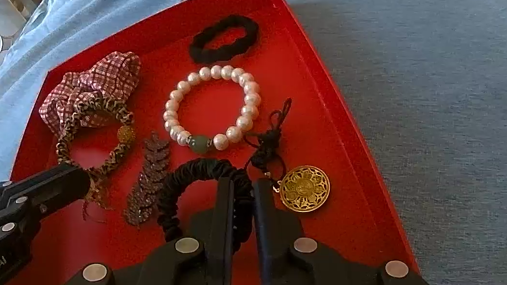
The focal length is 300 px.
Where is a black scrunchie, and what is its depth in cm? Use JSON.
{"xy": [201, 56], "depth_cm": 22.3}
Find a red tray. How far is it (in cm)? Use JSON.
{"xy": [358, 219], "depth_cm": 12.3}
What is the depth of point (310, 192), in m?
0.14
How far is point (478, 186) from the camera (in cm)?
10.7
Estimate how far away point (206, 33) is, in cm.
24.5
